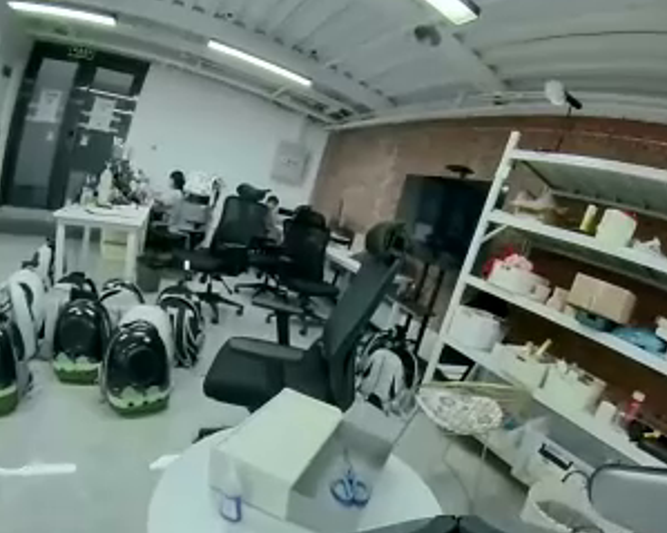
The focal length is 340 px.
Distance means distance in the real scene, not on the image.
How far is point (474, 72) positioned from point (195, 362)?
3075 mm

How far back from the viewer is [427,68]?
3.274 m

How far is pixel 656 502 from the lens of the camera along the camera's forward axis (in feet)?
0.218

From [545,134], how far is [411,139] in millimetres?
1747

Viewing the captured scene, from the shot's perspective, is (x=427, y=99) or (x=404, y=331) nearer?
(x=404, y=331)

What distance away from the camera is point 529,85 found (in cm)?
270.4

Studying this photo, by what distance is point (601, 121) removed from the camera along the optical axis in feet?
6.483

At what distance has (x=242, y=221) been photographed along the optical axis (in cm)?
317.9

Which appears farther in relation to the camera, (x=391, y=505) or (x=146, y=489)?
(x=146, y=489)

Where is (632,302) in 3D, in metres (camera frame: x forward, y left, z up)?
(1.166, -1.359, -0.095)

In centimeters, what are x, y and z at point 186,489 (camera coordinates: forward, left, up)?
(46.6, 25.3, -32.6)

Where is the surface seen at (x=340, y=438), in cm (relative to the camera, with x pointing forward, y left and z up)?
(63.7, 0.1, -34.3)

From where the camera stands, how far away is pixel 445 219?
2.523m

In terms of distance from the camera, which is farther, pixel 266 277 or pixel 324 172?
pixel 324 172

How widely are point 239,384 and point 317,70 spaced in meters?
3.950

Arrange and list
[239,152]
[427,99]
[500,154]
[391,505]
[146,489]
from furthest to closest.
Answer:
[239,152] → [427,99] → [500,154] → [146,489] → [391,505]

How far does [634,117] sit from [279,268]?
3.020m

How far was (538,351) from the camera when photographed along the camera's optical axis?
1.526m

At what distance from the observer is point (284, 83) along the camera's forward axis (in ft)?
15.112

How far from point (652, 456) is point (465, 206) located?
1995mm

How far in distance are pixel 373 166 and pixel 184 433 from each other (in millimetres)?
3790

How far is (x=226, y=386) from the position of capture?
1.127 metres

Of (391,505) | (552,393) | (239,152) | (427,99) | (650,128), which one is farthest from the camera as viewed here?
(239,152)
